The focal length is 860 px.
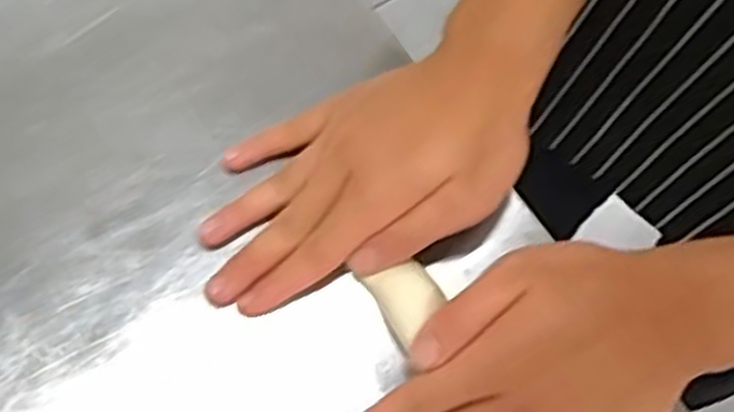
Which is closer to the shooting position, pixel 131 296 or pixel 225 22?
pixel 131 296

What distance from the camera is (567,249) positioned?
40.7 centimetres

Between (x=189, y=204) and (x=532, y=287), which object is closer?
(x=532, y=287)

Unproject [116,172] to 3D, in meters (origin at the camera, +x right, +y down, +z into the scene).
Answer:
(-0.132, -0.018, 0.445)

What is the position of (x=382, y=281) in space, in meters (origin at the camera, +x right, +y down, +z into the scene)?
(0.007, 0.037, 0.422)

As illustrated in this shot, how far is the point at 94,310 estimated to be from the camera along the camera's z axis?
418 mm

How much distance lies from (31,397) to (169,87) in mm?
177

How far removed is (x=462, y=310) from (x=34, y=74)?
265 millimetres

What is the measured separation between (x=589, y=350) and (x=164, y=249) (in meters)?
0.21

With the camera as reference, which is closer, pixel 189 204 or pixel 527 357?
pixel 527 357

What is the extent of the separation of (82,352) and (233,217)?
3.84 inches

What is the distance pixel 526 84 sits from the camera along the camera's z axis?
414mm

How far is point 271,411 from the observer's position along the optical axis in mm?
411

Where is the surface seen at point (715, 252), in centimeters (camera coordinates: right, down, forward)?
(15.2, 2.0, 38.8)

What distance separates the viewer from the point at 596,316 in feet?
1.28

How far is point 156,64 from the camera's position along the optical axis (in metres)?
0.47

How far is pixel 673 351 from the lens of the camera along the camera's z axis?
386 mm

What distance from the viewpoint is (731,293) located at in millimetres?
379

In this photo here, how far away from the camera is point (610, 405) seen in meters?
0.39

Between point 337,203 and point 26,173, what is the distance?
16.6 cm

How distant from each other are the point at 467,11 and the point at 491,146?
74mm
